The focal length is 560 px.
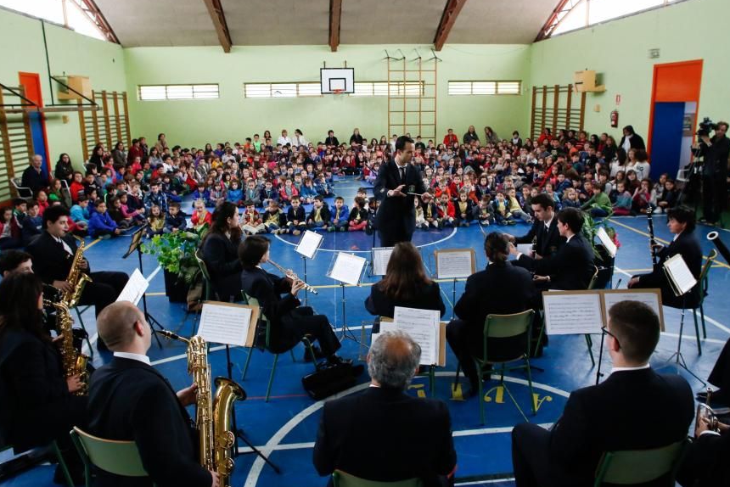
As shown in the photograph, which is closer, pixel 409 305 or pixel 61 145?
pixel 409 305

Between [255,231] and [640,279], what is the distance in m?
7.95

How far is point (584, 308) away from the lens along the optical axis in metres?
4.58

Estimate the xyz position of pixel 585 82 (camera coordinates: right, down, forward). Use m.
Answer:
(7.53, -5.50, 18.97)

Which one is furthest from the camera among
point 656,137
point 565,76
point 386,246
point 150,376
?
point 565,76

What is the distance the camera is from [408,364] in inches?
111

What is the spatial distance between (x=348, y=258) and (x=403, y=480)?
10.9ft

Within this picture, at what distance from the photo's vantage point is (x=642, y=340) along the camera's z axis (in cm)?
282

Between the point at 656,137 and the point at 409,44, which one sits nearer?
the point at 656,137

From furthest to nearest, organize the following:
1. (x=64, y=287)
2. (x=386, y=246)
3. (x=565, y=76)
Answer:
(x=565, y=76) → (x=386, y=246) → (x=64, y=287)

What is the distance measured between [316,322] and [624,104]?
617 inches

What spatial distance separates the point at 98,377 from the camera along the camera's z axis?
2934 mm

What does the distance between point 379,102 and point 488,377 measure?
787 inches

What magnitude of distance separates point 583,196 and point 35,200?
13.0m

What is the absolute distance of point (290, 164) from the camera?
1921cm

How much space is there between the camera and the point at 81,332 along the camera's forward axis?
505cm

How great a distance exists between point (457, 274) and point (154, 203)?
407 inches

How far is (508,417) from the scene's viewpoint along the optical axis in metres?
5.02

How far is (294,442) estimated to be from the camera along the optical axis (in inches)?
185

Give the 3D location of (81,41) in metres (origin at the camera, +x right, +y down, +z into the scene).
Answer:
(-9.57, -6.85, 18.71)

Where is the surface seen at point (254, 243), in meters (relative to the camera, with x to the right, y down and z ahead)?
(-1.08, -0.01, 5.43)

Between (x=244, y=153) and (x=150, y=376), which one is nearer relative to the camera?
(x=150, y=376)

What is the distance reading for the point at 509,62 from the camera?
24.2 metres
